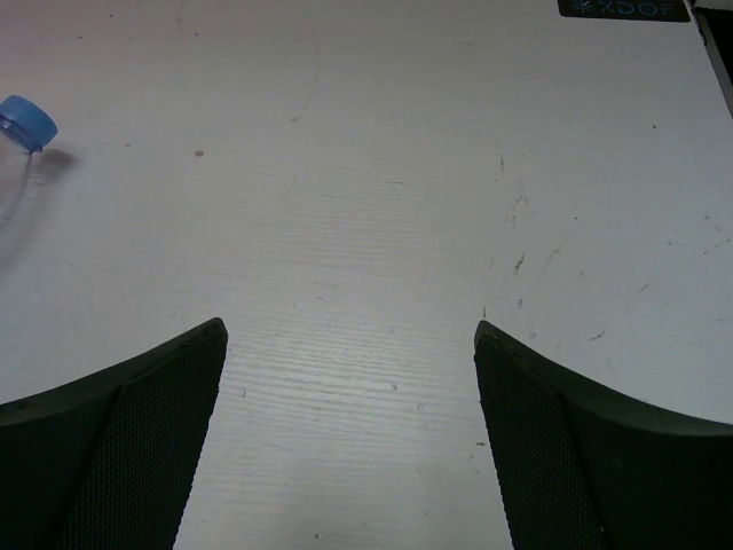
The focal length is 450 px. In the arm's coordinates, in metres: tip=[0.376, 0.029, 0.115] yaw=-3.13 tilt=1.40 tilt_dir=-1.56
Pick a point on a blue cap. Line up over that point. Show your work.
Blue cap: pixel (26, 125)
Where the gripper would land: (359, 406)
Error right in the picture ≈ -0.213 m
Error up in the picture ≈ 0.166 m
Picture right, in the arm's axes = (cos(yaw), sin(yaw)) = (cos(-3.13), sin(-3.13)) = (-1.000, -0.012)
Picture up, in the arm's axes = (-sin(yaw), cos(yaw)) = (0.012, -1.000)
Move = error right × picture right + error up × picture up = -0.213 × (-1.000, -0.012) + 0.166 × (0.012, -1.000) = (0.215, -0.163) m
New position = tip + move = (0.376, 0.029) + (0.215, -0.163) = (0.591, -0.134) m
Distance to move = √(0.215² + (-0.163)²) = 0.270 m
Lined up to begin with (within 0.02 m)? 0.270 ≥ 0.02, so no
